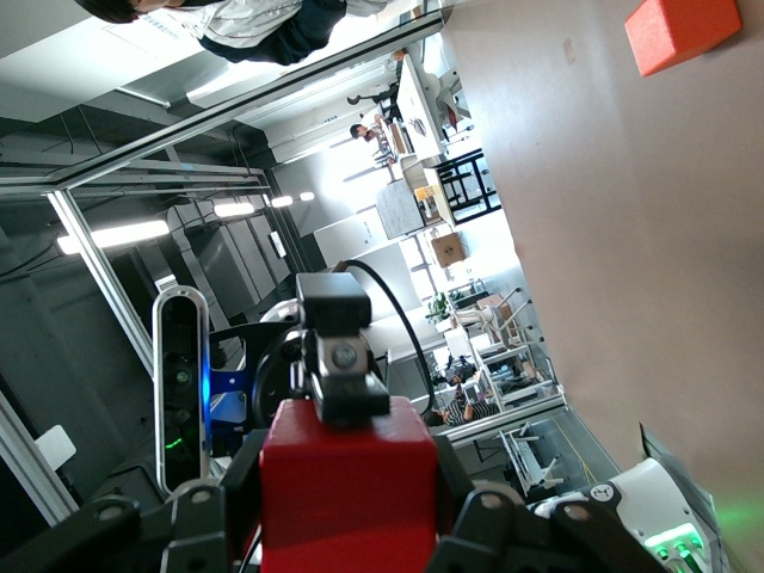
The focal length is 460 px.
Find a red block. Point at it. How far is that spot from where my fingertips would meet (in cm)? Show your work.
Where the fingertips would meet: pixel (354, 456), depth ≈ 16.4 cm
Red block: pixel (349, 494), depth ≈ 13.1 cm
Forward = object depth - fingertip depth = 13.1 - 16.4 = -3.3 cm
Right of the fingertips ≈ 0.1 cm
Down from the fingertips ≈ -0.1 cm
Distance = √(forward² + right² + down²) = √((-3.3)² + 0.1² + (-0.1)²) = 3.3 cm
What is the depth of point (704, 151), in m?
0.411
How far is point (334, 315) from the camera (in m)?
0.156
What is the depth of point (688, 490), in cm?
71.9
